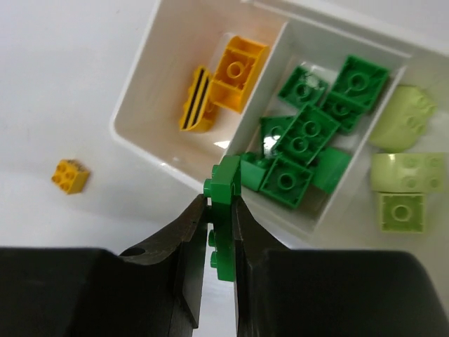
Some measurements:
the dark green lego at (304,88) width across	3 centimetres
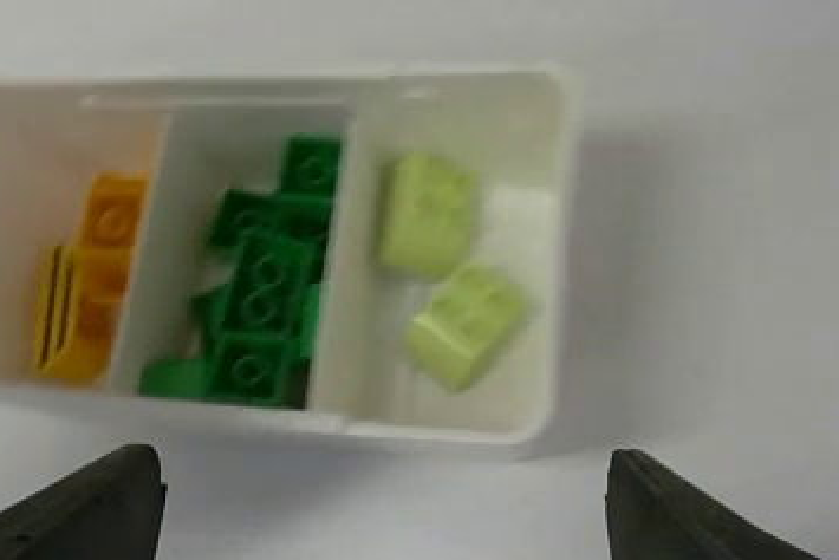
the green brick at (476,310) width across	3 centimetres
